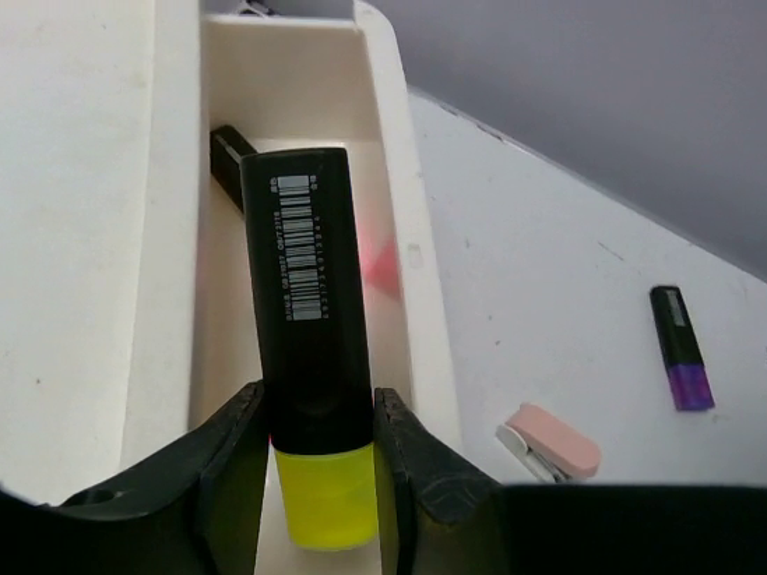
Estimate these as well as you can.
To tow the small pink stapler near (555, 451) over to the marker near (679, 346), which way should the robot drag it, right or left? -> Right.
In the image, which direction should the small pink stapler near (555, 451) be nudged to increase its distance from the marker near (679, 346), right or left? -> Left.
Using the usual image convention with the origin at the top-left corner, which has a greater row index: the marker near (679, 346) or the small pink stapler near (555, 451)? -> The small pink stapler.
